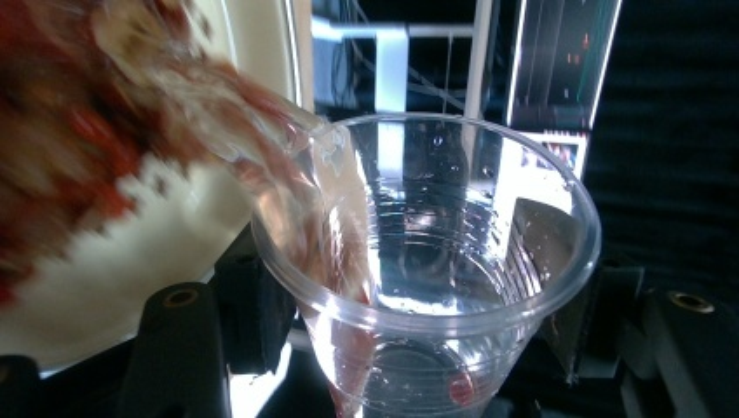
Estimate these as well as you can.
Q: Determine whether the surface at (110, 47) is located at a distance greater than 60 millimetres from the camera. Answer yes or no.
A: yes
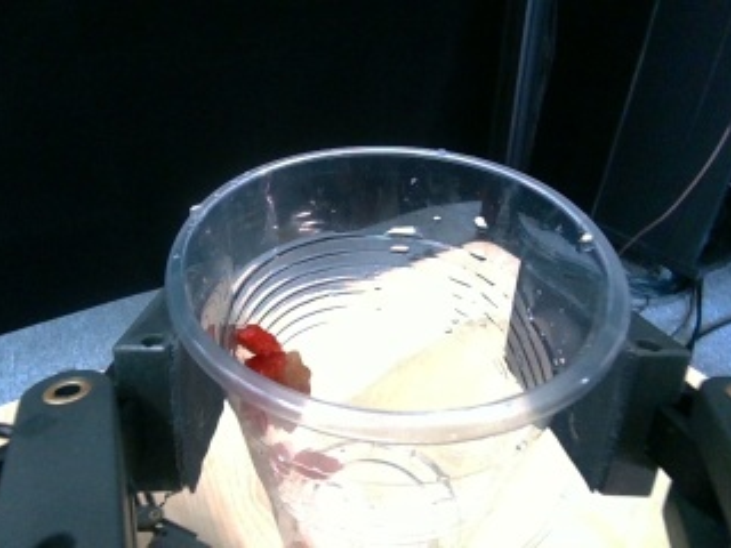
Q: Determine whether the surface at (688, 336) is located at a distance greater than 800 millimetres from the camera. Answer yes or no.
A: yes
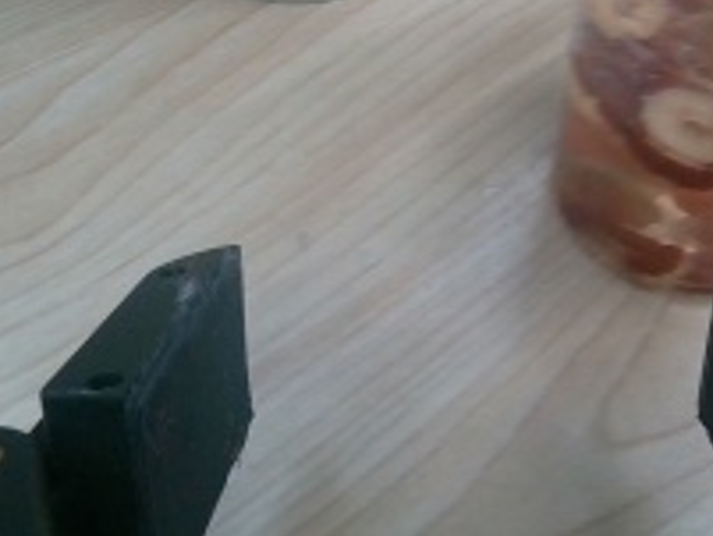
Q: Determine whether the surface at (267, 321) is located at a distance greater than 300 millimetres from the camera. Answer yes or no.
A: no
